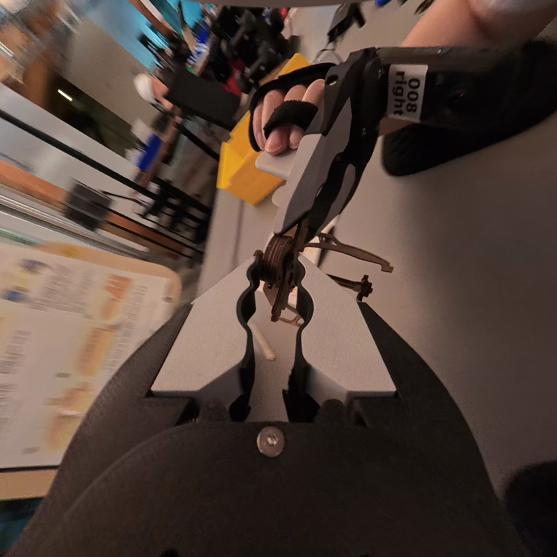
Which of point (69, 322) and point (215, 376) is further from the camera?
point (69, 322)

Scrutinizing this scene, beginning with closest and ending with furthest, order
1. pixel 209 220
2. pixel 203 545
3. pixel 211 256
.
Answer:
pixel 203 545 < pixel 211 256 < pixel 209 220

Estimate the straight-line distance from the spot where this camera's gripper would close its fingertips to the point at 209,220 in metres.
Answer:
2.805

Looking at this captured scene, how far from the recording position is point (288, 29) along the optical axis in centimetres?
105.3

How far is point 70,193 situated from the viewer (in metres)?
1.849

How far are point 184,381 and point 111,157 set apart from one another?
6490 millimetres

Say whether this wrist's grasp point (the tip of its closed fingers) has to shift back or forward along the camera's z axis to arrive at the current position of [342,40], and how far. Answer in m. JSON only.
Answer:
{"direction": "forward", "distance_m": 0.523}

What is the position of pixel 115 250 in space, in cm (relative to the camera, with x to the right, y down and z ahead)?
(-294.7, -50.1, 422.8)

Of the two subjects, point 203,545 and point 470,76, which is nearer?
point 203,545

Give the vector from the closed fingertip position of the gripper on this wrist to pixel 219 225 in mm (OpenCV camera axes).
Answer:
(-191, -159, 607)

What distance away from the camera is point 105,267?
0.414m

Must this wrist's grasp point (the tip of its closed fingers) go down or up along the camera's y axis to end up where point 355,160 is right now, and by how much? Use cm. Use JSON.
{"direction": "up", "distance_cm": 8.6}

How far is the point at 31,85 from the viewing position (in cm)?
488.1

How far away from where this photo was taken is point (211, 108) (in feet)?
3.718

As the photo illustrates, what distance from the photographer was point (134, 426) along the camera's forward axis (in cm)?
5.6

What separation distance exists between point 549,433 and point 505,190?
0.715 ft

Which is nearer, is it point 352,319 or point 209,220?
point 352,319

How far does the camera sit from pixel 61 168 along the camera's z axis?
418.0 cm

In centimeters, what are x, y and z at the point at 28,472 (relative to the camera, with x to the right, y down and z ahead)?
(-30.2, 23.3, 28.2)

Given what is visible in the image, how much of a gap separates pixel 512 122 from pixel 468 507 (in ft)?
1.173

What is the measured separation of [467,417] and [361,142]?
0.247 metres

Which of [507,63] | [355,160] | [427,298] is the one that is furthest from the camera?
[427,298]

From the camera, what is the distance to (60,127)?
172.11 inches

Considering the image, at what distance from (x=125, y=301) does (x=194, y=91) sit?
1222mm

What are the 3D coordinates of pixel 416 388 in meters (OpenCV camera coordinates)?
(0.038, 0.030, 0.064)

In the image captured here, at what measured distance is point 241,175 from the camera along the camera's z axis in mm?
537
